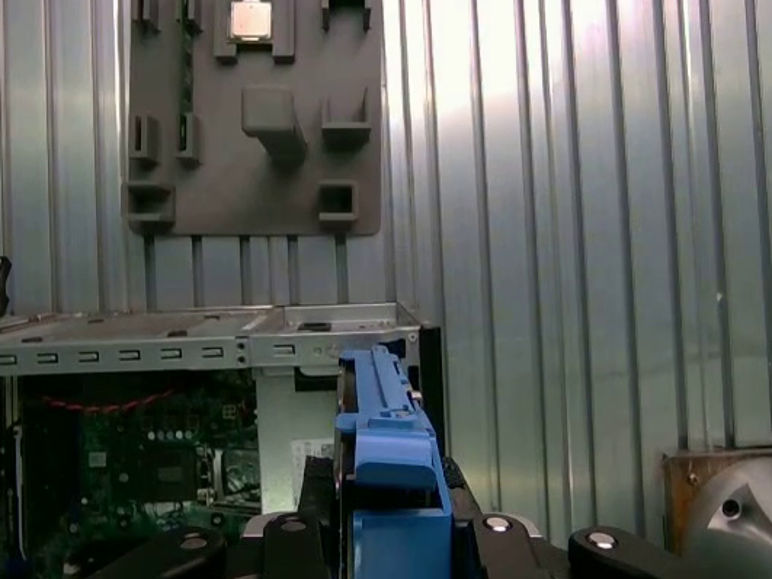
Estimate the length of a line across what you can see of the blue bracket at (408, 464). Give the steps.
True size ≈ 2.0 cm
Endpoints: (354, 471), (441, 460)
Size in the image = √((441 - 354)² + (471 - 460)²) = 88 px
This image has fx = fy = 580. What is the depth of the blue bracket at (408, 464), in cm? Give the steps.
Depth = focal length · true size / size in the image = 580 · 2.0 / 88 = 13.2 cm
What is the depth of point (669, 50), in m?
0.48
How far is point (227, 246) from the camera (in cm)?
47.4
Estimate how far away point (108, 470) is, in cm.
45.2
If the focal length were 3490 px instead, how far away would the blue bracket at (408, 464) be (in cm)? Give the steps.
Depth = focal length · true size / size in the image = 3490 · 2.0 / 88 = 79.3 cm
